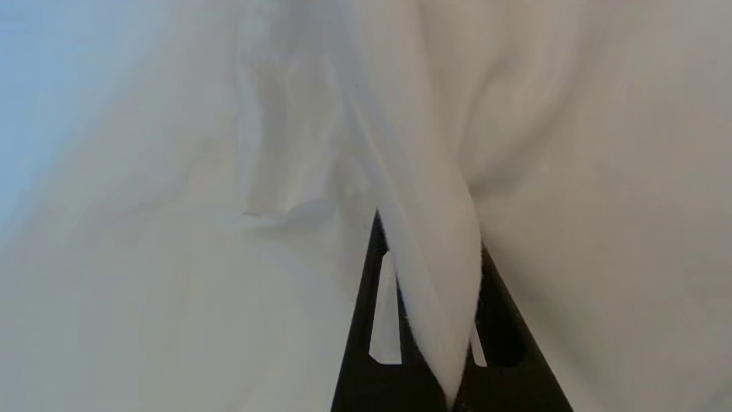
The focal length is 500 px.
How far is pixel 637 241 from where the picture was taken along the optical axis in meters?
0.248

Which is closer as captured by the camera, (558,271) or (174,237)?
(558,271)

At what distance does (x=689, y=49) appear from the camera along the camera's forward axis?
0.255m

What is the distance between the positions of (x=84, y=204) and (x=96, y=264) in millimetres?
45

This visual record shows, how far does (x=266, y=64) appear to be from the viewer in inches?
12.64

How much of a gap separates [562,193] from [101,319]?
0.304 meters

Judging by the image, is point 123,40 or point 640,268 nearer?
point 640,268

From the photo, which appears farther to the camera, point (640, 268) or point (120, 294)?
point (120, 294)

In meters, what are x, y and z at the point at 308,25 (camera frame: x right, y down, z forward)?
(-0.035, -0.112, 0.322)

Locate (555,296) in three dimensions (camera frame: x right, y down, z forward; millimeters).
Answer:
(98, 47, 252)

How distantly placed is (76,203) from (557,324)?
32.9 cm

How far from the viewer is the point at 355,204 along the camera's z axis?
0.973 feet

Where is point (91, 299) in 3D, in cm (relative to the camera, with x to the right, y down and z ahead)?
(-18.7, 6.4, 34.4)

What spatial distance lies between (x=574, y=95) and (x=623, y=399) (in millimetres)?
160

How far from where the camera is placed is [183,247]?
32.7cm

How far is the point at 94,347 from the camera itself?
0.336m

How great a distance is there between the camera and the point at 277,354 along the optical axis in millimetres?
298

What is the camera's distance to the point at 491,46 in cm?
26.8

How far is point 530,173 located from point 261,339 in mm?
184

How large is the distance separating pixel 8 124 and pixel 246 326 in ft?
0.838

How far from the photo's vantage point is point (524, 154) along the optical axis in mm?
264
